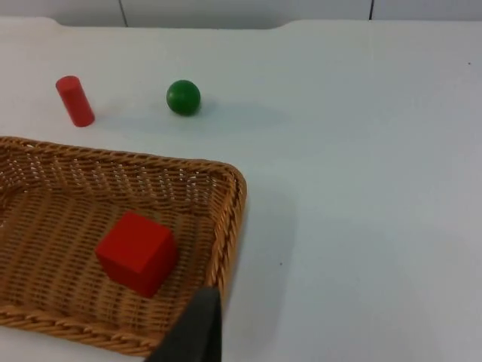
Q: Under the rule 'ignore the red cylinder at (69, 87) unless it is the farther of it and the red block at (136, 254) from the lens', is the red cylinder at (69, 87) ignored?
A: No
Q: To make the red block at (136, 254) as far from the camera as the ball, which way would the red block at (136, 254) need to move, away from the camera or toward the camera?
A: Away from the camera
Q: If a laser pointer held at the ball put its dot on the red cylinder at (69, 87), in which direction across the image was it shining, left or right?
A: Left
Q: A crop window is centered on the red cylinder at (69, 87). To re-center it on the ball, which way should it slide, left or right?
A: Right
Q: Suppose the red block at (136, 254) gets flicked horizontally so it crosses the whole picture before leaving. Does it go right or left?
A: Right
